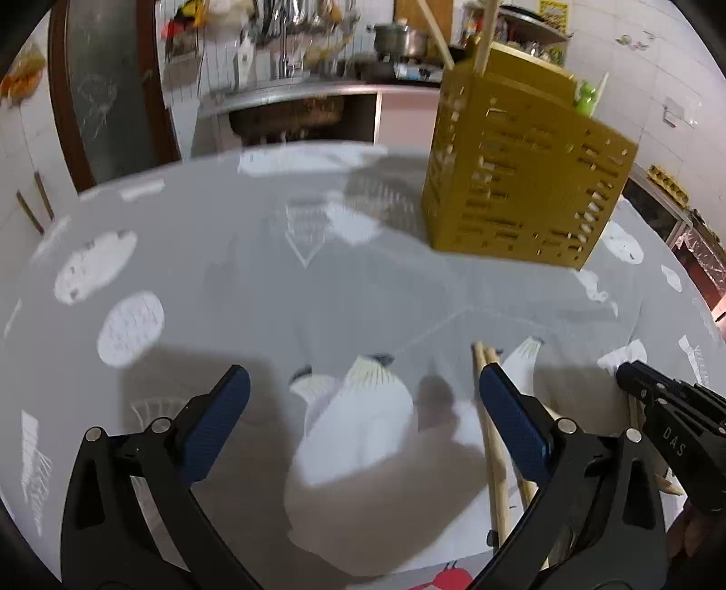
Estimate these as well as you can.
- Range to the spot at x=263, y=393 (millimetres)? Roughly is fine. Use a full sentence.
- From where the picture was taken, the spot at x=263, y=393 is about 124 mm away.
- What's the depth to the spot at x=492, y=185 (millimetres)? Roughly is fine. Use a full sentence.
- The estimated depth of the spot at x=492, y=185 from the camera is 157 mm.
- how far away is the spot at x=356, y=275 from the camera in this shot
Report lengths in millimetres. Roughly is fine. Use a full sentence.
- Looking through the camera, the spot at x=356, y=275 is about 177 mm away.
